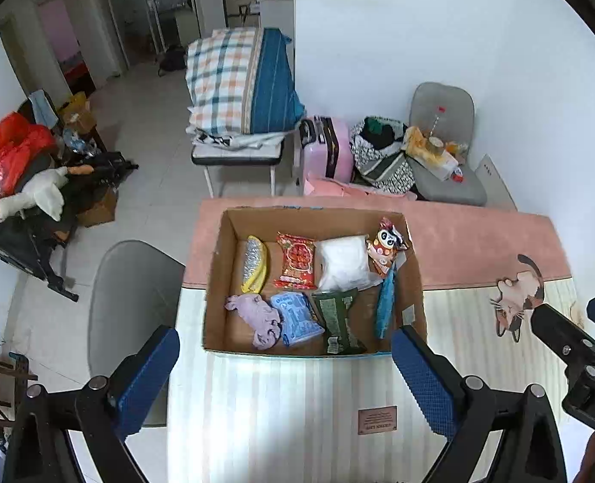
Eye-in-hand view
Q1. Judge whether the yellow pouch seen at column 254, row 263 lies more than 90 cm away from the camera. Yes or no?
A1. no

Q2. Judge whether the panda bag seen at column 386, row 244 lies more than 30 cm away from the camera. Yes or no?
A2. yes

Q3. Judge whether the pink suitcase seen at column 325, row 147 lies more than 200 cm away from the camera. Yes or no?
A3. no

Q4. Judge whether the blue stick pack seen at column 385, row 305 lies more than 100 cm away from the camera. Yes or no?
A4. no

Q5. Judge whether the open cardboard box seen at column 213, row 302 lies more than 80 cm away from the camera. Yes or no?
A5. no

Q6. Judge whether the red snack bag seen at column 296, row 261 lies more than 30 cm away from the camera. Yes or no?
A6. yes

